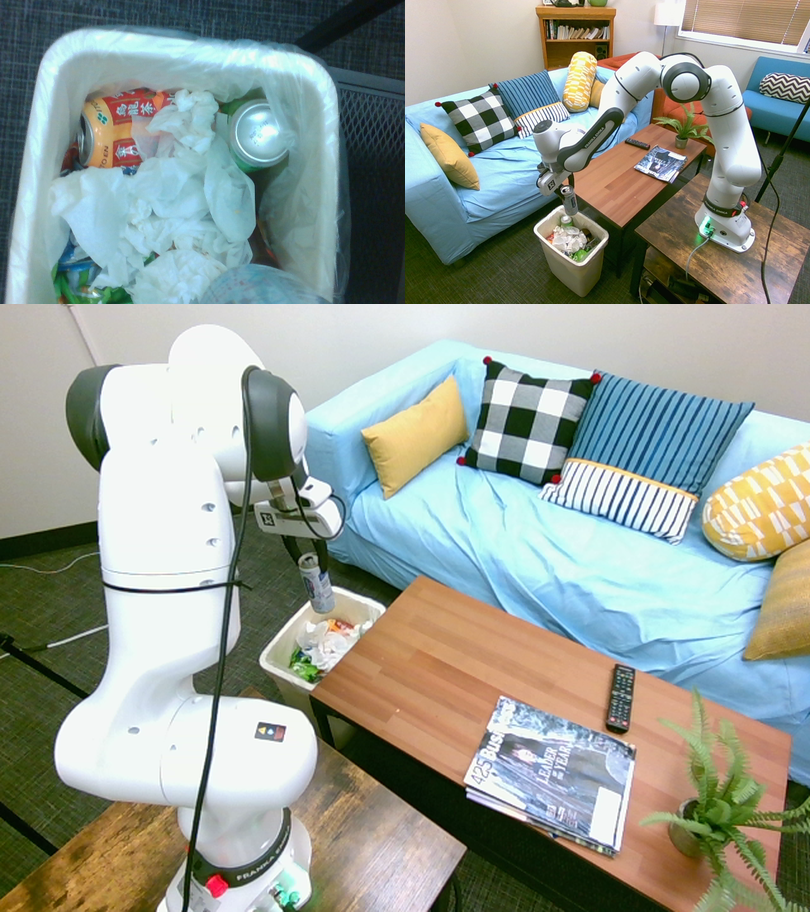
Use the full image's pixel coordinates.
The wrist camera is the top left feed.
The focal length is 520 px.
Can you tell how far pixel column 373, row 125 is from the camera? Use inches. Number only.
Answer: 33.1
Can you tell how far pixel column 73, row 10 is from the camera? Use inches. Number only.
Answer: 30.3
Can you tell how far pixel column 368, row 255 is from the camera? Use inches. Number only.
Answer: 32.9
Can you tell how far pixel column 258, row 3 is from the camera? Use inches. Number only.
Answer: 31.8
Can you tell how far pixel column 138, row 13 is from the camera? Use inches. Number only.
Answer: 30.7
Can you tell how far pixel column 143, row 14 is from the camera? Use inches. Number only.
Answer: 30.8
